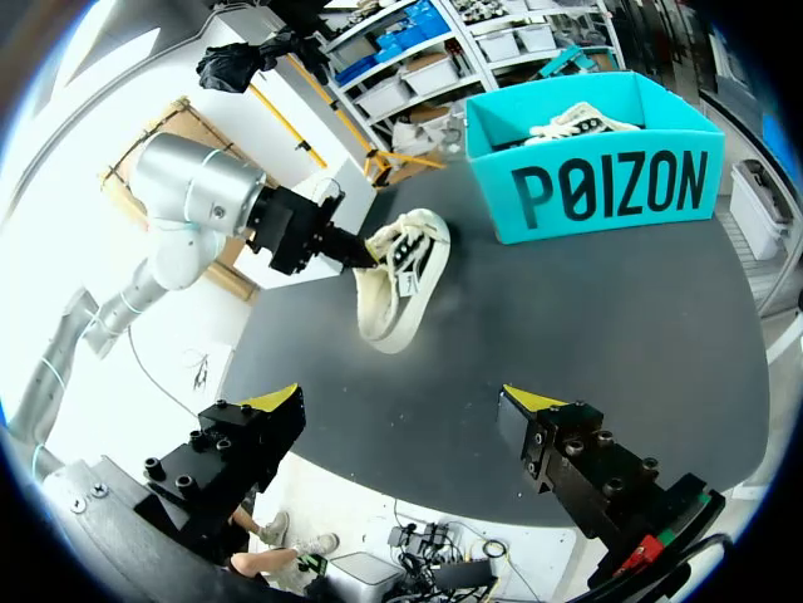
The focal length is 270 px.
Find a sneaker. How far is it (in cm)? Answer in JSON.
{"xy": [410, 248], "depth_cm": 39.4}
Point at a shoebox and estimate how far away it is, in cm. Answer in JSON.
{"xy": [586, 182], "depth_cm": 24.6}
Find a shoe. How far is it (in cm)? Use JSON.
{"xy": [581, 119], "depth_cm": 29.6}
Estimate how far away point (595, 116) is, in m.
0.299
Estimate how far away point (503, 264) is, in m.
0.370
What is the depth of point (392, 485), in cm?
27.7
